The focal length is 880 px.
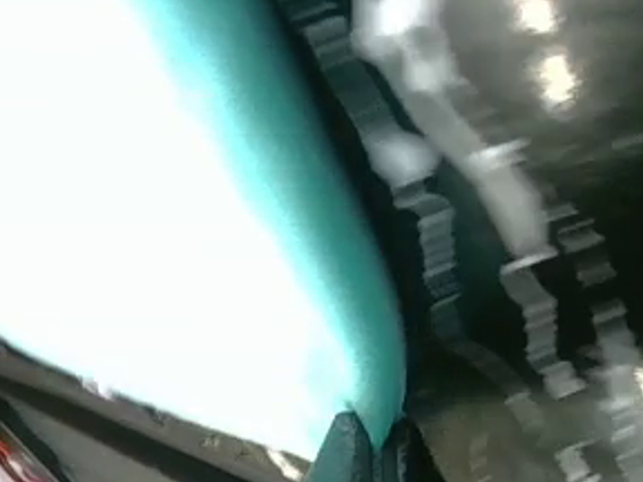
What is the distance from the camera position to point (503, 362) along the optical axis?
0.411 feet

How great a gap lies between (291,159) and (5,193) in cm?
9.9

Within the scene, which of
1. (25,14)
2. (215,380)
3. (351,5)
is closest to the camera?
(351,5)

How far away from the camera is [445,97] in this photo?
3.87 inches

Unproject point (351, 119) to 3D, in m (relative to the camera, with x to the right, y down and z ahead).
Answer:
(0.004, -0.015, 0.112)

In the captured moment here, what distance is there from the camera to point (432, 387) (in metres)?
0.144

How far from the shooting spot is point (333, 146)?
11.8 centimetres

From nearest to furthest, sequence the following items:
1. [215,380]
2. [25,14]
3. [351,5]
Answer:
[351,5], [25,14], [215,380]

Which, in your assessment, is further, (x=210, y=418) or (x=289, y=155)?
(x=210, y=418)

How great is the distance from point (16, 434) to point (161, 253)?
0.352 m

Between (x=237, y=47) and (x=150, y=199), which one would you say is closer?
(x=237, y=47)

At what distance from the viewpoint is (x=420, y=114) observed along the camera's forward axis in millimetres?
103

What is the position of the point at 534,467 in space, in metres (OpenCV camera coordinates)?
(0.035, 0.037, 0.140)

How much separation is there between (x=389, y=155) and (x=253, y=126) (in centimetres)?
1.8

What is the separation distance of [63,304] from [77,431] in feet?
0.595

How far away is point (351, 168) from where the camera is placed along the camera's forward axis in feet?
0.392

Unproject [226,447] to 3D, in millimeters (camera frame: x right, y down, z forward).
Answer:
(-28, 62, 260)

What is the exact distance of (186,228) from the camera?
0.143 meters

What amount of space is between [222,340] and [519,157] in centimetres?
8.4

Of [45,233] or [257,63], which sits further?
[45,233]

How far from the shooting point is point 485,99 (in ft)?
0.310

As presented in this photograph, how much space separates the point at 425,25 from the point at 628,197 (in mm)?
28

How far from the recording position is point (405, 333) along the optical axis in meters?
0.138
